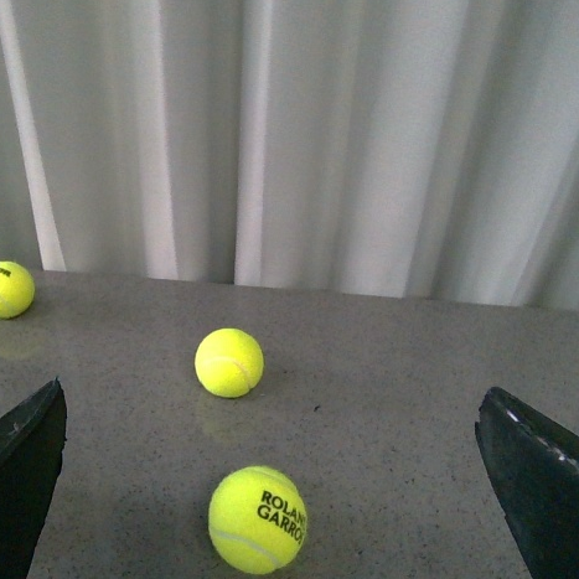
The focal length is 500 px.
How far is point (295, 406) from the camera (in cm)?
48.7
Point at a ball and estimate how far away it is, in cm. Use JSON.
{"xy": [257, 510], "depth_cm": 30.7}
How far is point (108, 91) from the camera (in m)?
0.605
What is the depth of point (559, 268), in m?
0.660
